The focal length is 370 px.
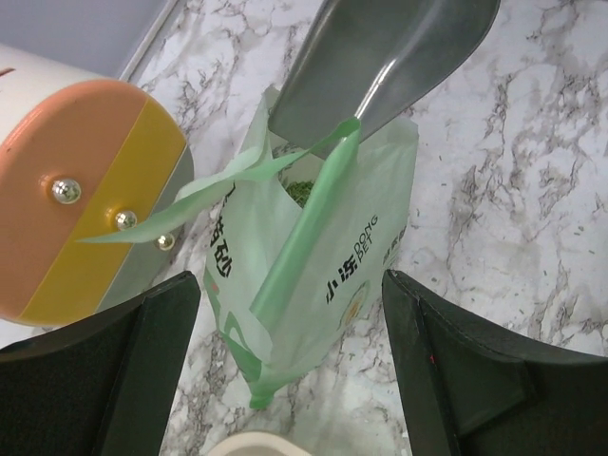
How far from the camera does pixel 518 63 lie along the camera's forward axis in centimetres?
49.4

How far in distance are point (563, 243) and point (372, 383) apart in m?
0.275

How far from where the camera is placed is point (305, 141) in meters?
0.232

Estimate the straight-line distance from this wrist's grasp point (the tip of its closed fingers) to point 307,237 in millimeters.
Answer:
22

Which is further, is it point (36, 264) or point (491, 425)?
point (36, 264)

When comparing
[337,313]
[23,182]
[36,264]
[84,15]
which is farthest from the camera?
[84,15]

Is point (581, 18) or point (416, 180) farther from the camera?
point (581, 18)

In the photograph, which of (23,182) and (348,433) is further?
(348,433)

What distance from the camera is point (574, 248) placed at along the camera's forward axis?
427mm

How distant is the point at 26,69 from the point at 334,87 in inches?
9.68

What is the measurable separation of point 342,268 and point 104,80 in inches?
9.59

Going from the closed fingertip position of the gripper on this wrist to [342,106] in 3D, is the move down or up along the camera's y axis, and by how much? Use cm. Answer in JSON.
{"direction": "up", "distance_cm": 9.3}

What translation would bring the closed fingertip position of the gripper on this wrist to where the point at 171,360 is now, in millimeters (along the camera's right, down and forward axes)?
(-36, 22, -30)

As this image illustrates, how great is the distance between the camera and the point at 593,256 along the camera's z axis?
0.423m

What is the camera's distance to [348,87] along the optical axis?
0.214m

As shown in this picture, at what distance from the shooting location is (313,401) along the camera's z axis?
1.371 ft

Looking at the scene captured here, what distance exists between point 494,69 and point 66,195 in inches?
20.50

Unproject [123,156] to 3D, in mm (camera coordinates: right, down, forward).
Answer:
(-165, -69, 332)

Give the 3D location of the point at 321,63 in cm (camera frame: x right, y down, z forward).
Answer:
(0.8, -9.5, 20.7)

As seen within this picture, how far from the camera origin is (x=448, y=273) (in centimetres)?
43.7

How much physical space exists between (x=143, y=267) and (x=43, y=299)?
11.8 centimetres

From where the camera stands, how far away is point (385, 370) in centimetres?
41.7

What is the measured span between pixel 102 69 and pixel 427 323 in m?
0.612

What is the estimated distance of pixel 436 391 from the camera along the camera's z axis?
0.298 ft

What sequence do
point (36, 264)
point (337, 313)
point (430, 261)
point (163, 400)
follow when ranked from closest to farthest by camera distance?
1. point (163, 400)
2. point (337, 313)
3. point (36, 264)
4. point (430, 261)

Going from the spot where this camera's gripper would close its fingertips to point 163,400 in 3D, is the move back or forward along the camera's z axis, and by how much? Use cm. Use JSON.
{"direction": "back", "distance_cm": 3.6}

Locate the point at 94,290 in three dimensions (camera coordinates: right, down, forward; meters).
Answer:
(-0.207, 0.056, 0.360)
